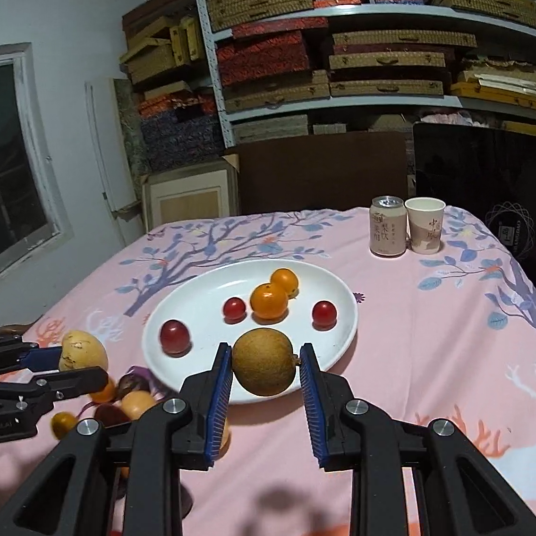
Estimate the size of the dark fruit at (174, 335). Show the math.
True size ~ 4.1 cm
Edge pixels: (174, 319), (174, 355)
Size in the image = 355 - 319 = 36 px
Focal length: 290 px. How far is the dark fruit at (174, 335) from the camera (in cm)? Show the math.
Distance from the camera = focal length * true size / size in the image = 290 * 4.1 / 36 = 33.0 cm
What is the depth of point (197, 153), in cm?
153.9
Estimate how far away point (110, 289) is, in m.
0.52
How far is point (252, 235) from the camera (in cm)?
62.4
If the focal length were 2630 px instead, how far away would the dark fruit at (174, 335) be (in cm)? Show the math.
Distance from the camera = focal length * true size / size in the image = 2630 * 4.1 / 36 = 299.5 cm
